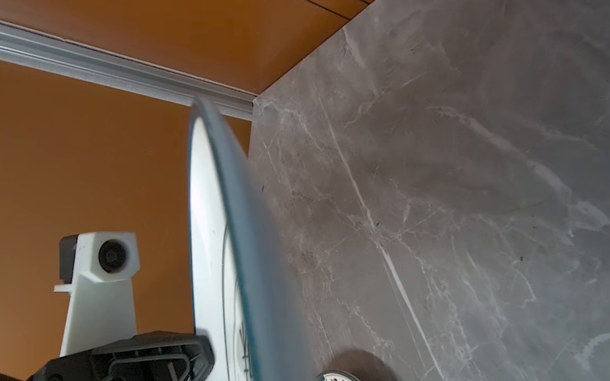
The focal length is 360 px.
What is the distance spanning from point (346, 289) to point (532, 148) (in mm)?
201

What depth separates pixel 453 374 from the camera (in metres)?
0.231

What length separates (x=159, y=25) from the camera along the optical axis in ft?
1.690

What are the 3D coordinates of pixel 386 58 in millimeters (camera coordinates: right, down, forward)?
(76, -114, 348)

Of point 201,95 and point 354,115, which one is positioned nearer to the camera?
point 354,115

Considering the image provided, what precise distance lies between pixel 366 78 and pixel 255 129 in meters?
0.324

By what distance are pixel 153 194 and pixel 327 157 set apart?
1.278ft

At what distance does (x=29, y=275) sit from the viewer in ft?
1.858

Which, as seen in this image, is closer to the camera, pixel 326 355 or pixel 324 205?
pixel 326 355

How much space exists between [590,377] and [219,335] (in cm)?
18.1

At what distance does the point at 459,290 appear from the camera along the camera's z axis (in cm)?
23.8

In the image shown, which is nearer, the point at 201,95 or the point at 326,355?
the point at 326,355

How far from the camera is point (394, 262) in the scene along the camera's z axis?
295 mm

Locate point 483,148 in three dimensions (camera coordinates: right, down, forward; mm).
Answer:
(117, -24, 240)

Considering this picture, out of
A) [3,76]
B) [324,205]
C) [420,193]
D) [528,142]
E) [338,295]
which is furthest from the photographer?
[3,76]

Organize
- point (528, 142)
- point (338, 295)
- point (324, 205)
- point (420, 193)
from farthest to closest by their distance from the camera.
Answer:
point (324, 205)
point (338, 295)
point (420, 193)
point (528, 142)

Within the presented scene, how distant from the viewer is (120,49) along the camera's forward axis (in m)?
0.604

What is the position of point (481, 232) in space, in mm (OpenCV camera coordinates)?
(113, 26, 231)

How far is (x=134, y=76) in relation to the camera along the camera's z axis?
646 mm

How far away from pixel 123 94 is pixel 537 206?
0.662m

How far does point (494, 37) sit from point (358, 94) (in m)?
0.151

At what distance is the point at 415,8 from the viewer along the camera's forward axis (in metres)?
0.320

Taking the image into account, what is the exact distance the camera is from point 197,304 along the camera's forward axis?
192 millimetres
